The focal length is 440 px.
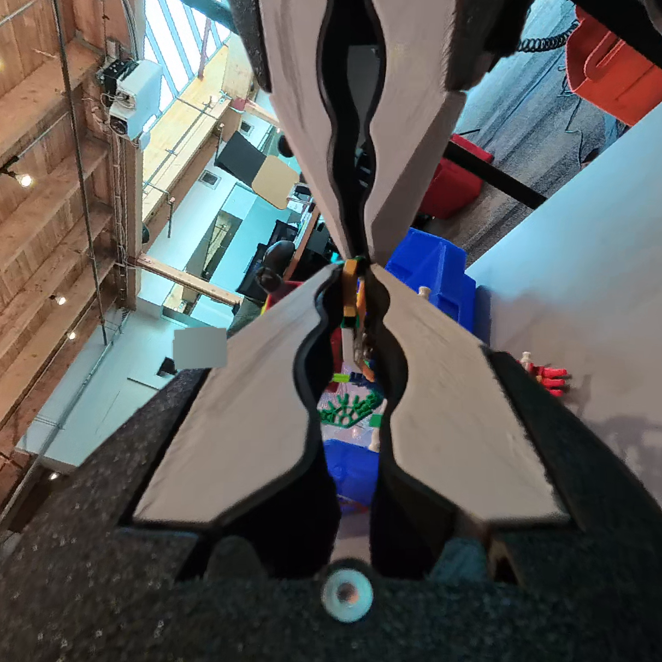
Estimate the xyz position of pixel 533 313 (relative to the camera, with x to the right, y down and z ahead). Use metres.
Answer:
(0.146, -0.013, 0.303)

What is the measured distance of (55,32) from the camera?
4.026 metres

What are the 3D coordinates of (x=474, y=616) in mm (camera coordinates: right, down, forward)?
(16, 32, 50)

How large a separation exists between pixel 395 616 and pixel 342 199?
0.385 feet

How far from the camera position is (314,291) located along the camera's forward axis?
11.7 cm

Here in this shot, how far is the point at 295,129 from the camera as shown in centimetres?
13.6

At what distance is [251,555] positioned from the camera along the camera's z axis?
2.38 inches

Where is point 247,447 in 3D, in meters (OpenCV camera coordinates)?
(-0.014, 0.019, 0.076)

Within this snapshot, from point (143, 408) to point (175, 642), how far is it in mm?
44

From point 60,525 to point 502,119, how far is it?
300.3 centimetres

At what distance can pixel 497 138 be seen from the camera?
2.500 m

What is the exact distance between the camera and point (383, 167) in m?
0.128

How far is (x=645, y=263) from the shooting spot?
8.90 inches

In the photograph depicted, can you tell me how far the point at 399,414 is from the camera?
0.080 metres

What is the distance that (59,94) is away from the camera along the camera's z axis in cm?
398.0
